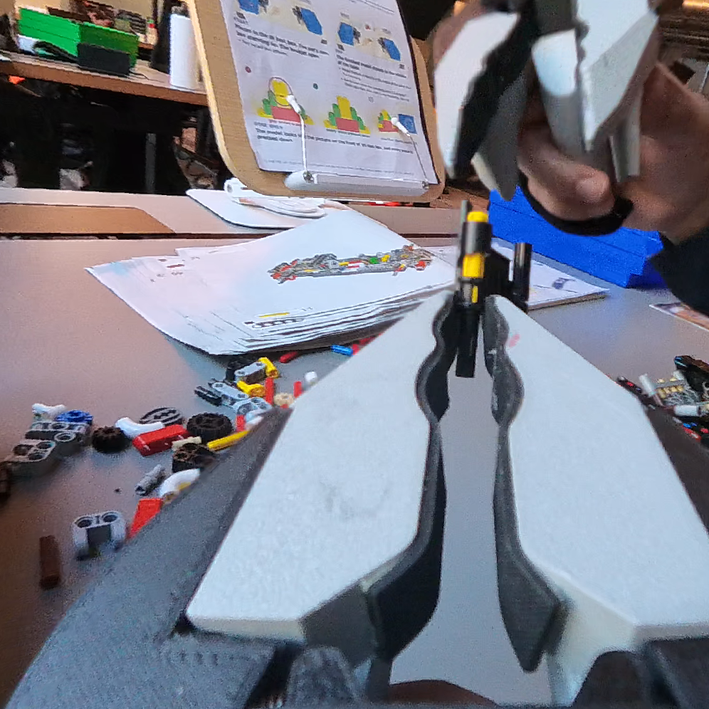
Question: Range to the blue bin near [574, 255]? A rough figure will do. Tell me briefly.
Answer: 79 centimetres from the camera.

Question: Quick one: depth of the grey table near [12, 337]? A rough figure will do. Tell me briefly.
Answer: Maybe 39 centimetres.

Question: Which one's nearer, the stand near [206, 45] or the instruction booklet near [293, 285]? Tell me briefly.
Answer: That would be the instruction booklet.

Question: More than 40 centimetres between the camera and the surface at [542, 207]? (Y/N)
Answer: N

